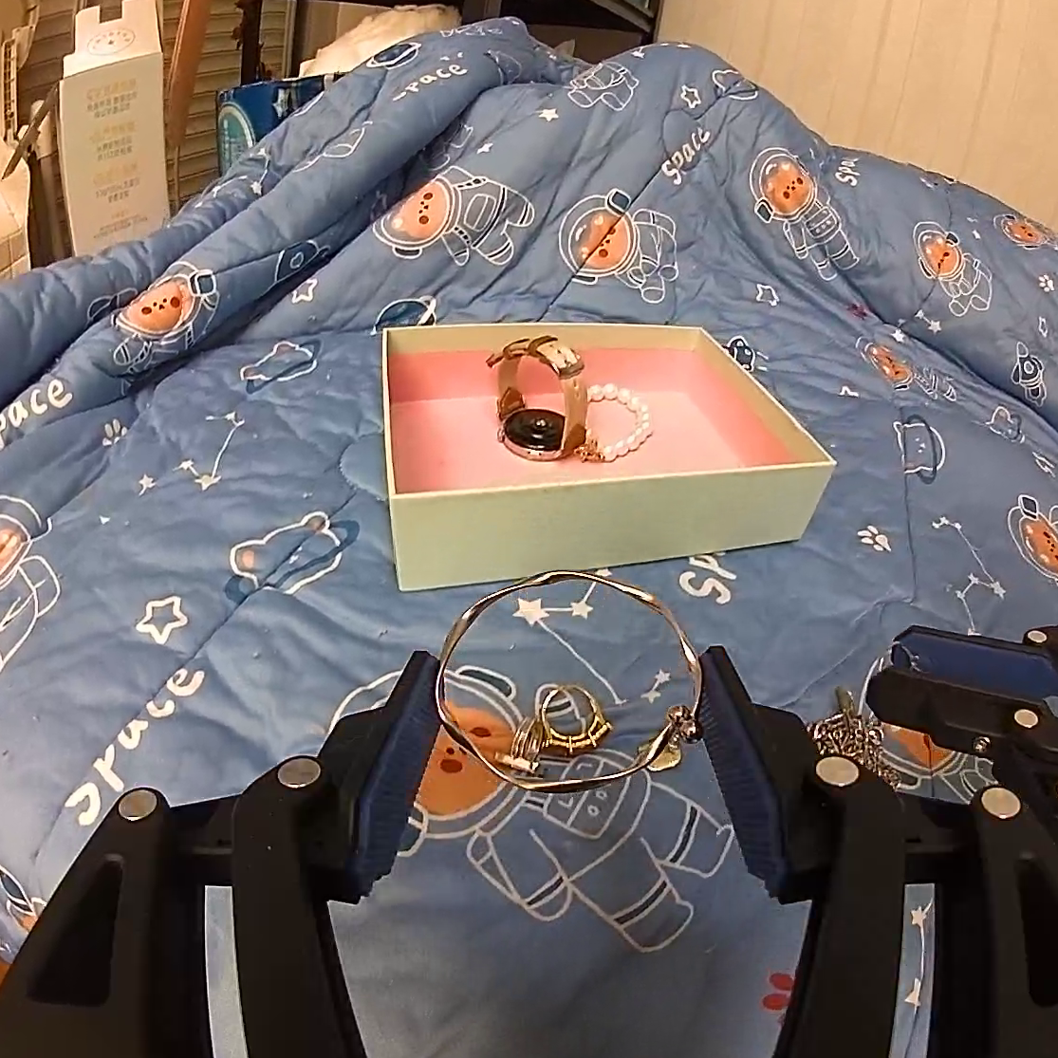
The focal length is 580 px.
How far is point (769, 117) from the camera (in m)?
0.428
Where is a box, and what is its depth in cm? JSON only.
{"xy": [728, 473], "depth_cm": 23.3}
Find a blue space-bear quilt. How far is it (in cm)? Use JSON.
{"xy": [101, 545], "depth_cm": 19.7}
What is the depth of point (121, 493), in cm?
22.3
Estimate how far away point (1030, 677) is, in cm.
12.8
